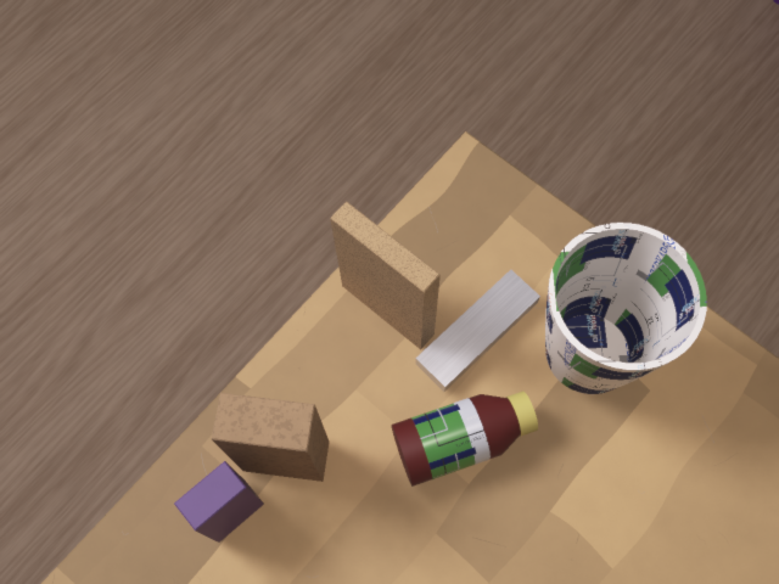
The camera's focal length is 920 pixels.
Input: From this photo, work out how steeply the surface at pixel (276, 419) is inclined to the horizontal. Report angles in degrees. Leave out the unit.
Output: 0
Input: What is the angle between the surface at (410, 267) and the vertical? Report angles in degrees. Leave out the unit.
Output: 90
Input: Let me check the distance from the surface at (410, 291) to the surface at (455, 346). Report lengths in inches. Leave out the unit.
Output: 4.0
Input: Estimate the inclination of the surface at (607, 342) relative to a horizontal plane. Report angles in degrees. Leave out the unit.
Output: 0
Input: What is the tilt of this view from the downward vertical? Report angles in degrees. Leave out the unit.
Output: 20
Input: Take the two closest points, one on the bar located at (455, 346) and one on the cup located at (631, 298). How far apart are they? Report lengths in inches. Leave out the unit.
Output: 0.7
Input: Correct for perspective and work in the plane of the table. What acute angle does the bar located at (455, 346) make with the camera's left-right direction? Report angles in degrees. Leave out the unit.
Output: 44
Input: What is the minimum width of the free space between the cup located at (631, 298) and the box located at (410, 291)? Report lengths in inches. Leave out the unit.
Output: 2.7
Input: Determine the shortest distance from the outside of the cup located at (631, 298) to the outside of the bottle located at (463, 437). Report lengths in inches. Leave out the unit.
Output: 1.2
